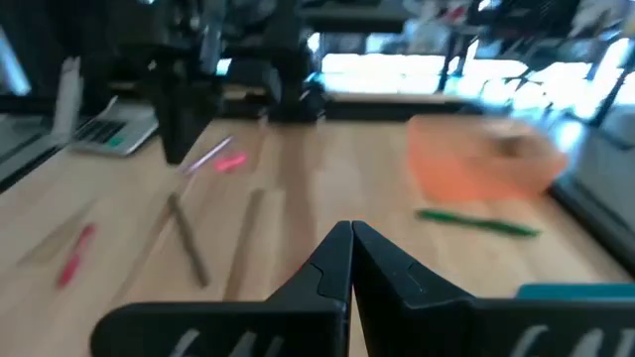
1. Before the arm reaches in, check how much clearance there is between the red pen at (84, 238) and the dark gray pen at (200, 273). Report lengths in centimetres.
8
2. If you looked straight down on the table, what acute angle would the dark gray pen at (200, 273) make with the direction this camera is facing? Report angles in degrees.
32
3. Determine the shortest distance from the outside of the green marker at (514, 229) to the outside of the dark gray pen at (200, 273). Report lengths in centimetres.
25
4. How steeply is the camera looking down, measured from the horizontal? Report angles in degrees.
35
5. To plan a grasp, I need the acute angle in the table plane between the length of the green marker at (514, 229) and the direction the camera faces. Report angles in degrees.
80
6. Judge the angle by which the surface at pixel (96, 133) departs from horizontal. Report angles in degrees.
10
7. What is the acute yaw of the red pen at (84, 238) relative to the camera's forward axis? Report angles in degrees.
14
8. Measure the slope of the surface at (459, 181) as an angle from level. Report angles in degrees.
86
